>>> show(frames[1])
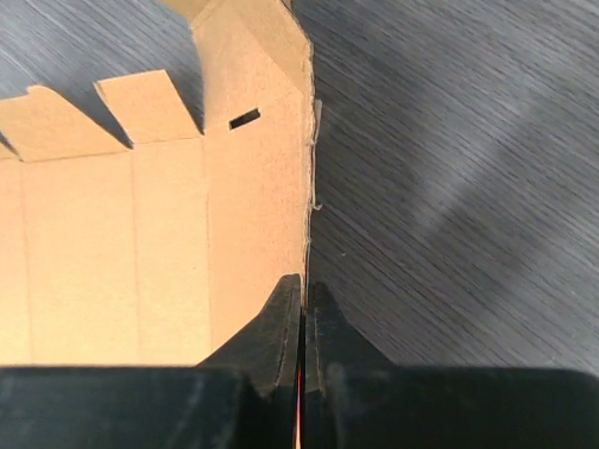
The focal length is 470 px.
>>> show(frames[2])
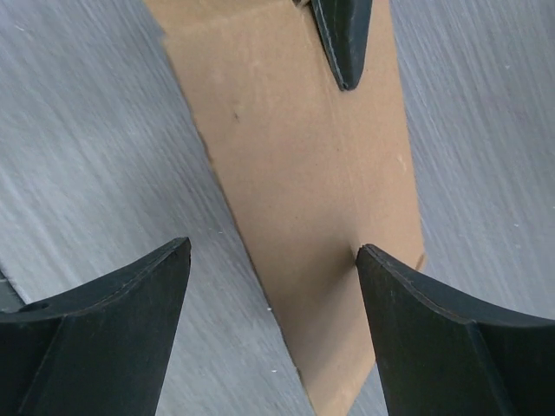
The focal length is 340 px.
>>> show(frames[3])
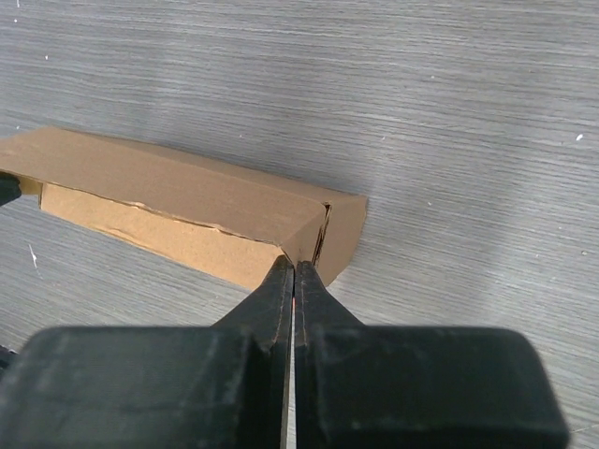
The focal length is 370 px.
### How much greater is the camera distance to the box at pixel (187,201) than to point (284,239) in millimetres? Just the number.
23

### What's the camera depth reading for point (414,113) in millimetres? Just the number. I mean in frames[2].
288

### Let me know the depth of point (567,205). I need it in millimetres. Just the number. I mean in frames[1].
173

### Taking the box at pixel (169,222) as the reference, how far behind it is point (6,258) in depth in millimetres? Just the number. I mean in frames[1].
52

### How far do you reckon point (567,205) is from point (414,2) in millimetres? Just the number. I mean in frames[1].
102

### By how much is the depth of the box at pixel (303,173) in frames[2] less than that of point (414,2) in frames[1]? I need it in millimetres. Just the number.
64

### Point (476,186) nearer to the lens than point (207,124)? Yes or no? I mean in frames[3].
Yes

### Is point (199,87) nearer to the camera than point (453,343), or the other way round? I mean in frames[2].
point (453,343)

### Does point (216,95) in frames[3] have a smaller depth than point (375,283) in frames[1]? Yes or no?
No

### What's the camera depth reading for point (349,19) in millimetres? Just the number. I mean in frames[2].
110

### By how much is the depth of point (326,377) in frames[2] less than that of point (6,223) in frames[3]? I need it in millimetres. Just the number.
207

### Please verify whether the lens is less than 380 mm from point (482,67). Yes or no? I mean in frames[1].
Yes

